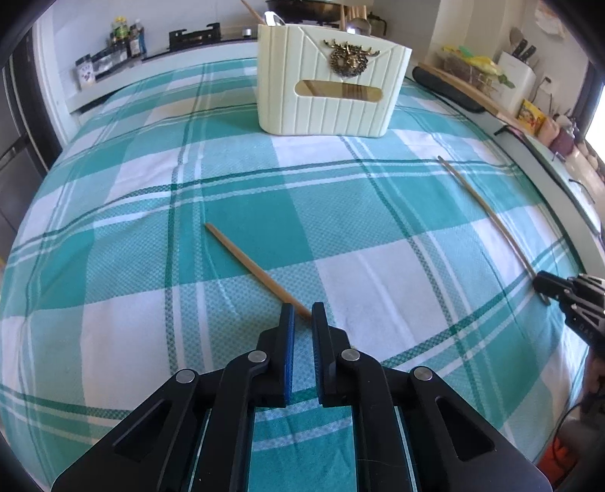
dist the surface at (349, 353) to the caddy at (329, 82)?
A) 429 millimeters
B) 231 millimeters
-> B)
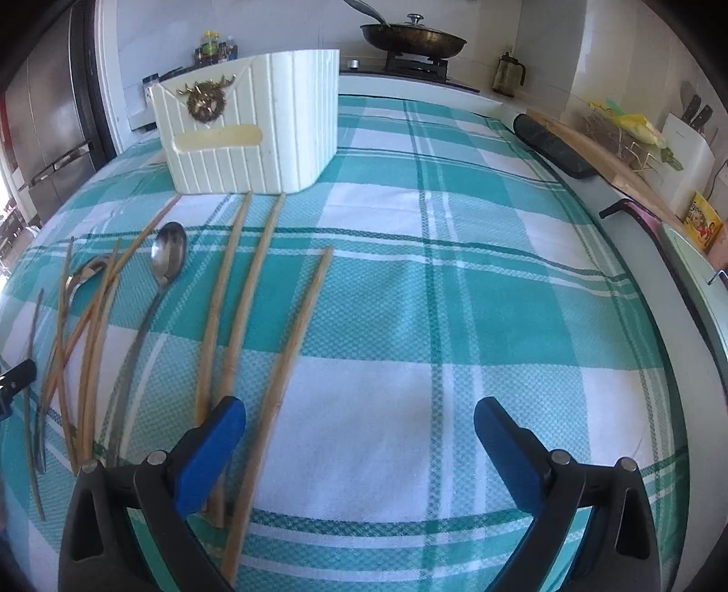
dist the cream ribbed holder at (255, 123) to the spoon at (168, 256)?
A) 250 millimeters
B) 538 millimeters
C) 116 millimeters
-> C)
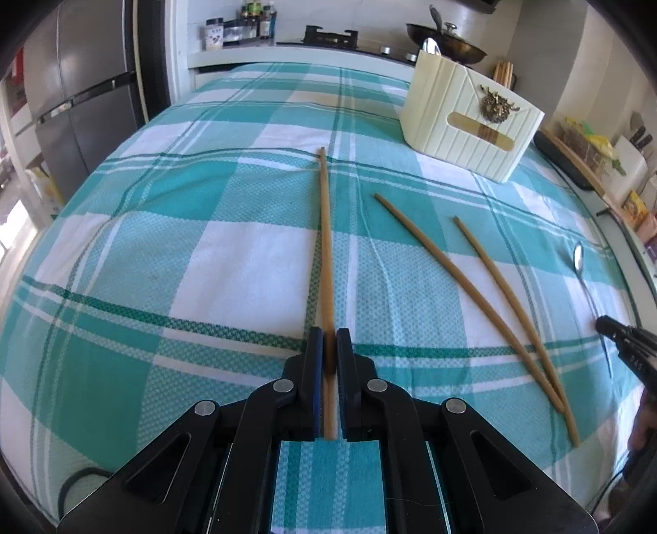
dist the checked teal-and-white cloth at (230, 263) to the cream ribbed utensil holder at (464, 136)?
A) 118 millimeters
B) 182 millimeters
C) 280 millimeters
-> C)
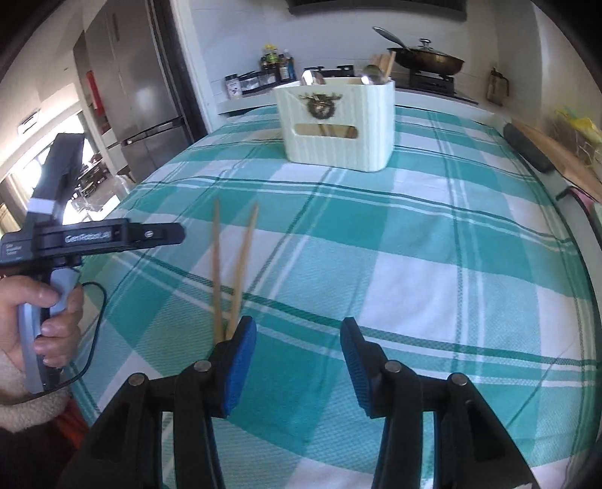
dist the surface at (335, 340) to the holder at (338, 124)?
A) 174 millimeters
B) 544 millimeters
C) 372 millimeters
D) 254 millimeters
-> D)
